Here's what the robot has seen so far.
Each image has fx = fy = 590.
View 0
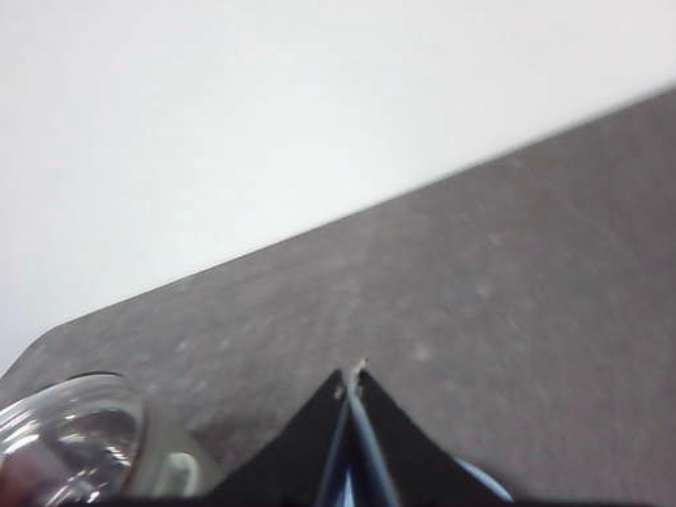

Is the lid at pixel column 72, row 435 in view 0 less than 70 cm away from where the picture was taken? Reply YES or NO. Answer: YES
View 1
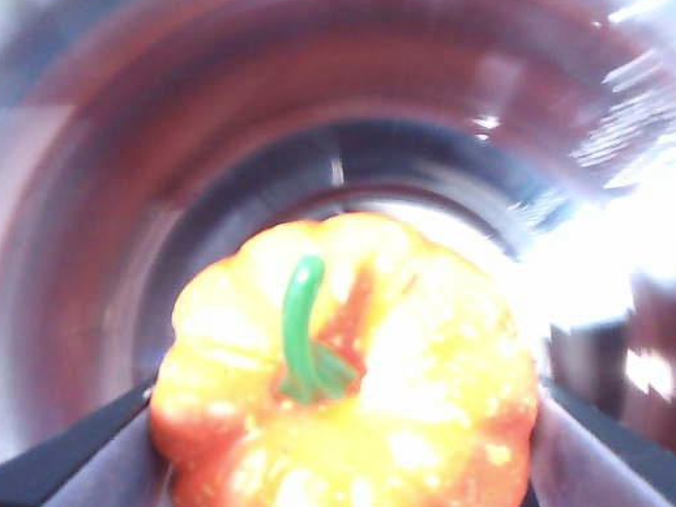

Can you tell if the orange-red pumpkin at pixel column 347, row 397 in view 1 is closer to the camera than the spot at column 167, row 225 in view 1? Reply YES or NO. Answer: YES
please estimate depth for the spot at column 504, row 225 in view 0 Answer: Depth: 63.2 cm.
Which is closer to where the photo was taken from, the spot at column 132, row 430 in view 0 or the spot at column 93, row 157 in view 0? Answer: It's the spot at column 132, row 430 in view 0.
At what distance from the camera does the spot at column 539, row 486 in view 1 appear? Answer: It's about 11.4 cm away.
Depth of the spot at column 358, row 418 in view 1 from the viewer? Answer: Close to 9.7 cm.
